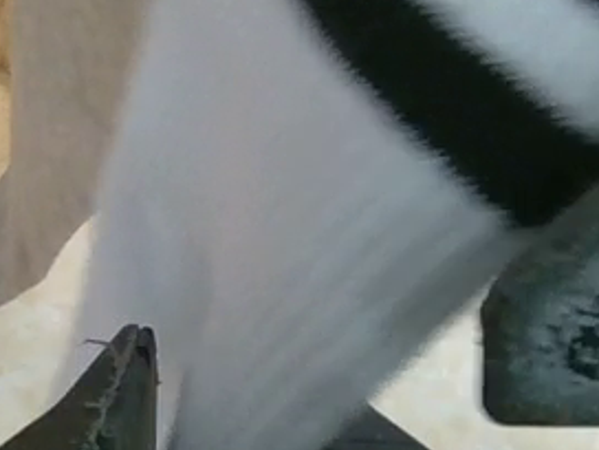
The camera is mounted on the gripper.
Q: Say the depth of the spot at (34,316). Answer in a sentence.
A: The spot at (34,316) sits 45.0 cm from the camera.
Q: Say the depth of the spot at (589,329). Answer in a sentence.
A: The spot at (589,329) sits 7.0 cm from the camera.
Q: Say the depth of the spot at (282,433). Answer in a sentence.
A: The spot at (282,433) sits 10.0 cm from the camera.
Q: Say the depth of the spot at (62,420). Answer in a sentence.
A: The spot at (62,420) sits 10.1 cm from the camera.
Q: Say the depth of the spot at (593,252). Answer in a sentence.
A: The spot at (593,252) sits 6.7 cm from the camera.
